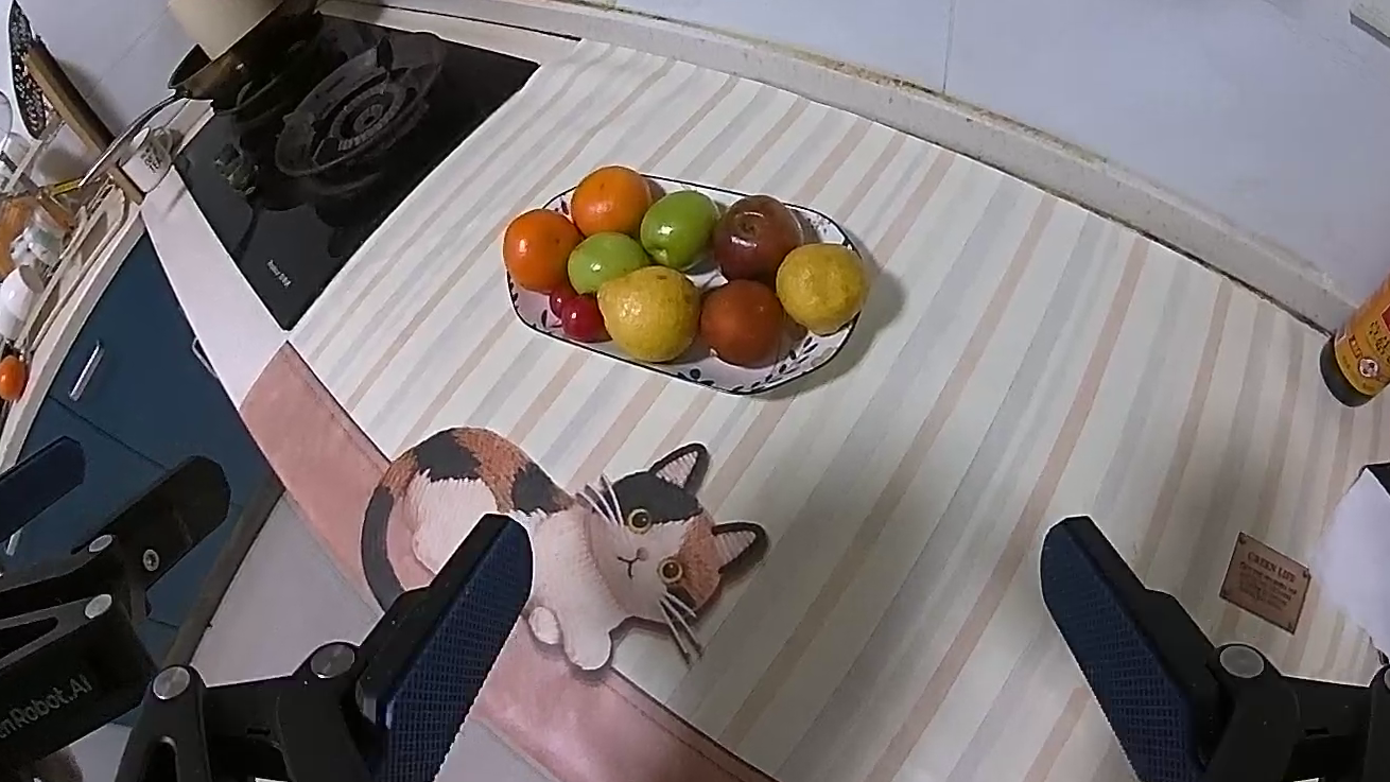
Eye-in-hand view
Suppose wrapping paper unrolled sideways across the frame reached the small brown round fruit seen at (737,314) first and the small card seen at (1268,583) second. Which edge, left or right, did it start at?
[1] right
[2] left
[2] left
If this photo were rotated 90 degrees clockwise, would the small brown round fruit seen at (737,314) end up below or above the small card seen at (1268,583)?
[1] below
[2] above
[2] above
